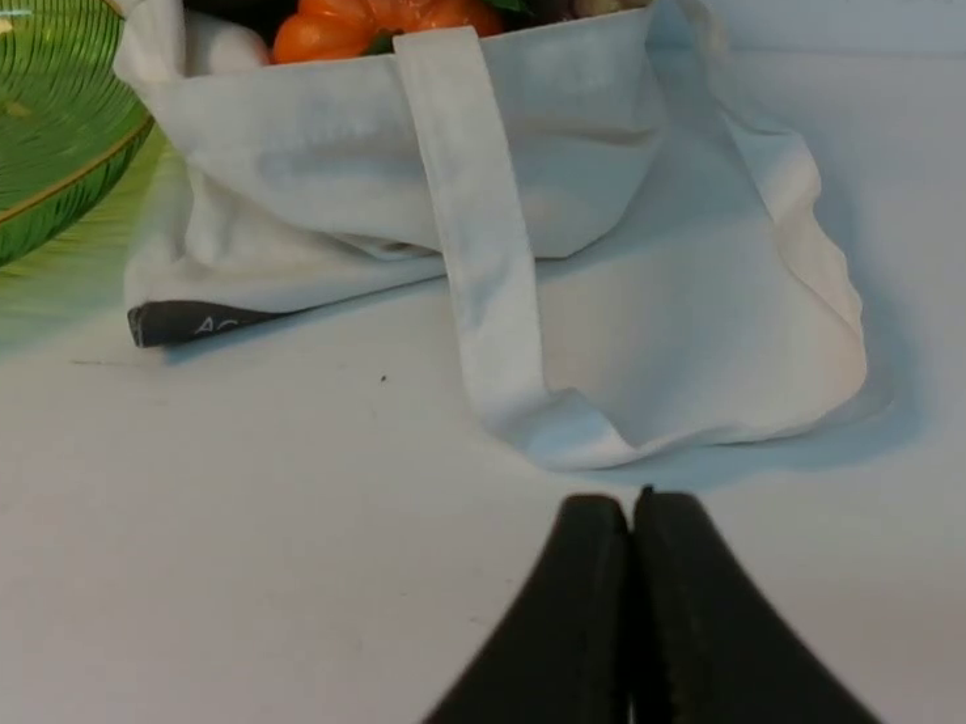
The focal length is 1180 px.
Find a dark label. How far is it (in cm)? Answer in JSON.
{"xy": [187, 320], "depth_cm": 35.8}
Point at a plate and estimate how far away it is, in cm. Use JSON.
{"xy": [55, 200], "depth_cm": 38.2}
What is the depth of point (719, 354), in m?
0.375
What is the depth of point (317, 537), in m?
0.307
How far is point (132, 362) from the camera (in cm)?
35.9
